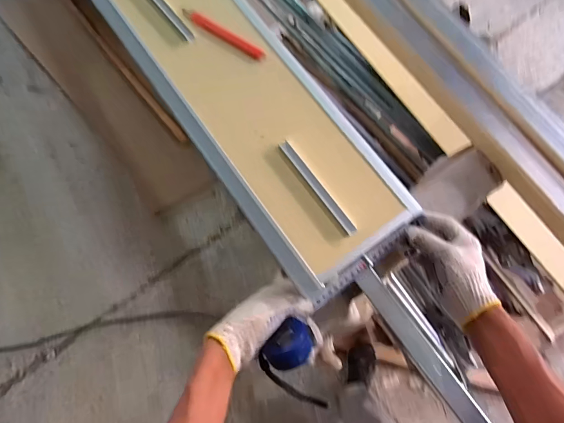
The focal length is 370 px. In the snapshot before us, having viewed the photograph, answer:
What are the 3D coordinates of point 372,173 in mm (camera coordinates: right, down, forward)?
(116, -48, 463)

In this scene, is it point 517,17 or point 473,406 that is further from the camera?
point 517,17

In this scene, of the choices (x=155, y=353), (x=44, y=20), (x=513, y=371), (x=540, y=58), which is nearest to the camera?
(x=513, y=371)

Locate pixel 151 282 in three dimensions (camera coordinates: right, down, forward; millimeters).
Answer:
(-493, 270, 1486)

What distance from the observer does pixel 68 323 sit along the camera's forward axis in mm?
1499

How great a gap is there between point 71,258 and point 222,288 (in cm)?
60.9

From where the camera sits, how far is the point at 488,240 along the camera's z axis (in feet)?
3.517

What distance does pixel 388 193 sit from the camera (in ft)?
1.485

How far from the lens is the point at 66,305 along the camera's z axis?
1.512m

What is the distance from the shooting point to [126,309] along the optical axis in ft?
4.840

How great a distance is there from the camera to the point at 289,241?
45.4 cm

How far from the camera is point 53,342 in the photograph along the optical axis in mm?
1479

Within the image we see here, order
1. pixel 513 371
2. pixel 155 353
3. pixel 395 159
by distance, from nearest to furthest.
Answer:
1. pixel 513 371
2. pixel 395 159
3. pixel 155 353

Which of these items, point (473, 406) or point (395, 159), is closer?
point (473, 406)

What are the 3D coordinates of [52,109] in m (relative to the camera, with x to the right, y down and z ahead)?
(-0.980, -0.442, 1.699)

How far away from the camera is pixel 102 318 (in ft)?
4.888

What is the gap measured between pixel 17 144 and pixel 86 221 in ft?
1.570

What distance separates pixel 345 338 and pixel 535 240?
0.703 m

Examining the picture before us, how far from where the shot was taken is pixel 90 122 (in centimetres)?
174.8

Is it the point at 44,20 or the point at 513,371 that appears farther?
the point at 44,20

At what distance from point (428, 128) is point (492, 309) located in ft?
2.446

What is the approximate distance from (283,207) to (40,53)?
181.9 cm

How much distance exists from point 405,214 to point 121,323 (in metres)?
1.335
